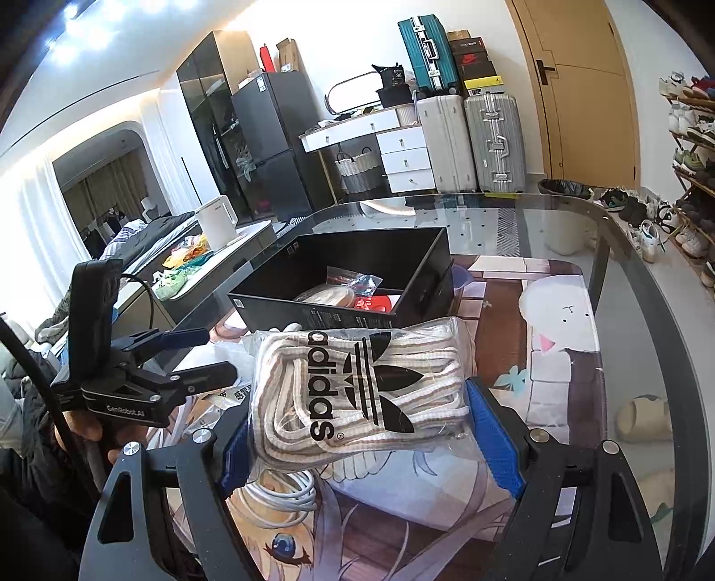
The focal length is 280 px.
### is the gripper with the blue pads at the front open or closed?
it's partly open, with its jaws around a clear packet of white laces.

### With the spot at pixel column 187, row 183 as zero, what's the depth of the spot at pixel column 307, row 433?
-253.9 cm

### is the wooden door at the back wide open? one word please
no

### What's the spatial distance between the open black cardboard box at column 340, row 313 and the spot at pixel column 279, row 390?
8.1 cm

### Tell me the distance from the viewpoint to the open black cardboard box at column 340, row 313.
17.2 cm

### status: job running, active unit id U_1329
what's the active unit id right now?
U_1329

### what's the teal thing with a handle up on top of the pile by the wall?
a suitcase

